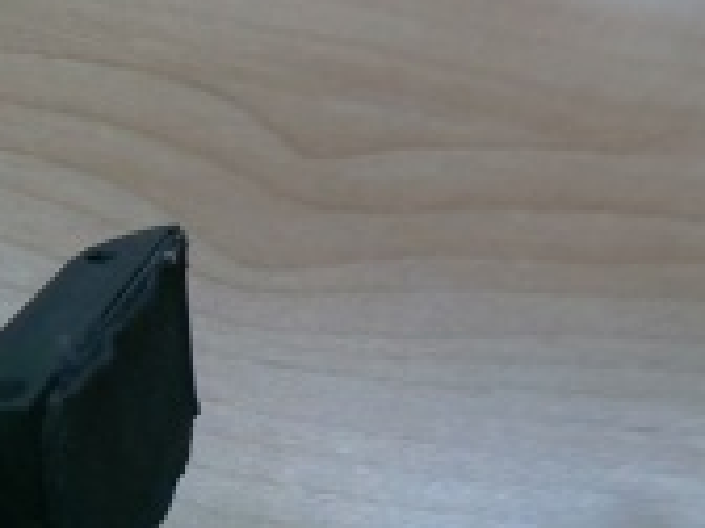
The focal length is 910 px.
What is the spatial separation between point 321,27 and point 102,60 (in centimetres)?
4.4

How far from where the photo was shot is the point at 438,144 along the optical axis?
0.169 m

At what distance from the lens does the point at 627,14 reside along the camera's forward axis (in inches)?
7.20

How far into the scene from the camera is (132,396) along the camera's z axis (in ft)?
0.274

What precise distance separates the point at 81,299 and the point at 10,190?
0.312ft

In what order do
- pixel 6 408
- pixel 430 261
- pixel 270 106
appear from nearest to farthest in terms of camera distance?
1. pixel 6 408
2. pixel 430 261
3. pixel 270 106

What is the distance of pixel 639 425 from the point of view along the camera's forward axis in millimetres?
139

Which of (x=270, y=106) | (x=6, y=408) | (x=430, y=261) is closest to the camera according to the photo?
(x=6, y=408)

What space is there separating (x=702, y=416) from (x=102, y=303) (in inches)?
3.82

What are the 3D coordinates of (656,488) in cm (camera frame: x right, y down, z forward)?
(4.5, 3.3, 13.4)

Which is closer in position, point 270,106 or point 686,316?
point 686,316

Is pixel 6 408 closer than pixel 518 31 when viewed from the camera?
Yes

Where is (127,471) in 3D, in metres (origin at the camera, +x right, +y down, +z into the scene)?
(-0.019, 0.018, 0.082)

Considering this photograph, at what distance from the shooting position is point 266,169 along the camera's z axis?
6.64 inches

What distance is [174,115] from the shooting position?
17.7cm

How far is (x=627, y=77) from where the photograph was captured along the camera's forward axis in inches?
6.86

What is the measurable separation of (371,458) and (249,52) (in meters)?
0.088

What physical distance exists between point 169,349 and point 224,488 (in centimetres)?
5.2

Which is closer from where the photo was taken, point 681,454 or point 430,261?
point 681,454

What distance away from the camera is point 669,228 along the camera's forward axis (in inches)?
6.16

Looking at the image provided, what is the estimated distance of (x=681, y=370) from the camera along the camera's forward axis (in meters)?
0.143

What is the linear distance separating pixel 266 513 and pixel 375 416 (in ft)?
0.071

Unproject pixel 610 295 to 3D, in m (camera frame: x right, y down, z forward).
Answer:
(0.043, 0.005, 0.151)
